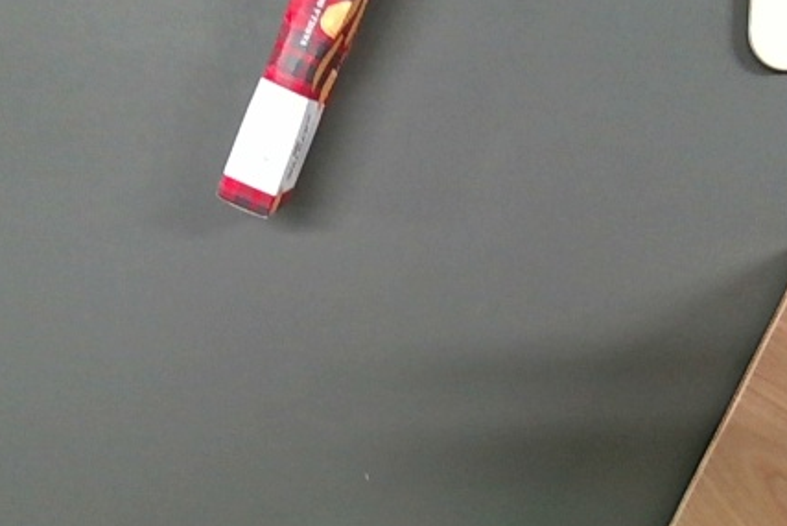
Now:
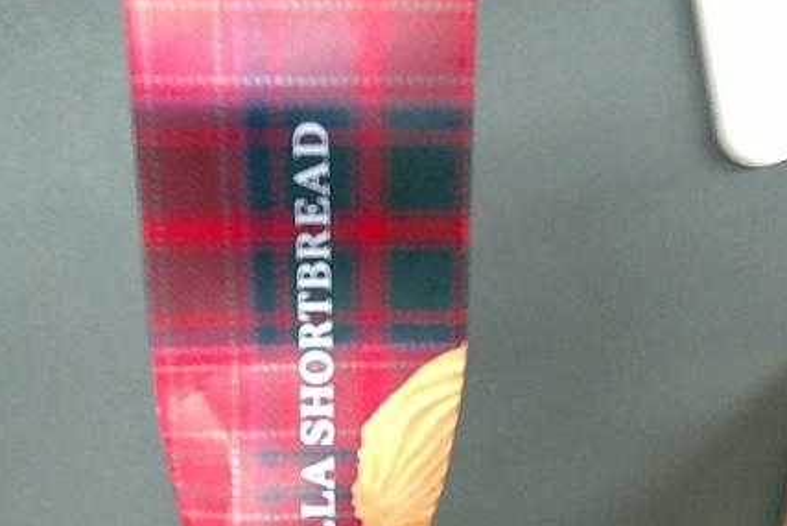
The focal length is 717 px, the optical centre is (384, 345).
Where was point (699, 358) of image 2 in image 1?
[683, 231]
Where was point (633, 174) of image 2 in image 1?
[665, 50]
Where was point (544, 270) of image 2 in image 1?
[573, 112]
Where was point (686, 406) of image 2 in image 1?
[663, 271]
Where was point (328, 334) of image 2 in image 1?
out of view
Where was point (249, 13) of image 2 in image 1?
out of view
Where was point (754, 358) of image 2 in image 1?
[731, 245]
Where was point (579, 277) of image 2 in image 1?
[600, 127]
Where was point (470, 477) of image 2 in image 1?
[468, 278]
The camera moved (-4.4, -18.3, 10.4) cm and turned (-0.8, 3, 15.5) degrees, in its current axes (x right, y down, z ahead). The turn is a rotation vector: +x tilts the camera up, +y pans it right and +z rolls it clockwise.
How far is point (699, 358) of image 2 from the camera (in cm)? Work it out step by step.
Match in image 1: (683, 231)
Lens distortion: small
With the camera's turn undone = (683, 231) rotated by (0.8, -3, -15.5) degrees = (599, 153)
Parallax in y = 153 − 358 = -205 px
Pixels from centre = 153 − 345 = -192 px
Depth = (focal length × move down − pixels from centre × move ahead) / parallax = (717 × (-18.3) − (-192) × 10.4) / (-205) = (-13121.1 − (-1996.8)) / (-205) = -11124.3 / (-205) = 54.3 cm
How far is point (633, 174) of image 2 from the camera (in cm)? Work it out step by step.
Match in image 1: (665, 50)
Lens distortion: small
With the camera's turn undone = (665, 50) rotated by (0.8, -3, -15.5) degrees = (536, -16)
Parallax in y = -16 − 174 = -190 px
Pixels from centre = -16 − 345 = -361 px
Depth = (focal length × move down − pixels from centre × move ahead) / parallax = (717 × (-18.3) − (-361) × 10.4) / (-190) = (-13121.1 − (-3754.4)) / (-190) = -9366.7 / (-190) = 49.3 cm
